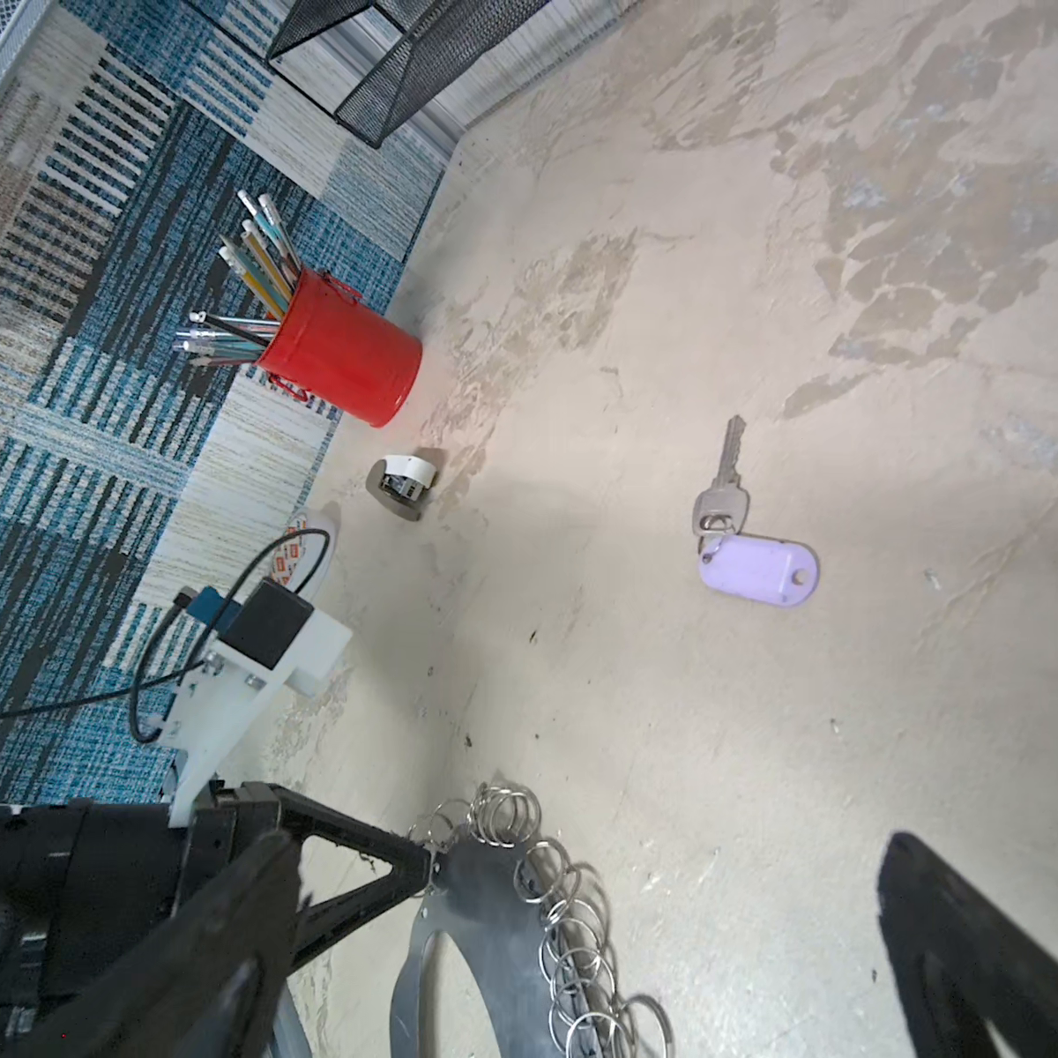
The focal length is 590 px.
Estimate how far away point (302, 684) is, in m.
0.250
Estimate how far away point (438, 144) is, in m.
0.737
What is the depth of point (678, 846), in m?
0.216
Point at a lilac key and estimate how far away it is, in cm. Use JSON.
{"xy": [770, 570], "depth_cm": 22.7}
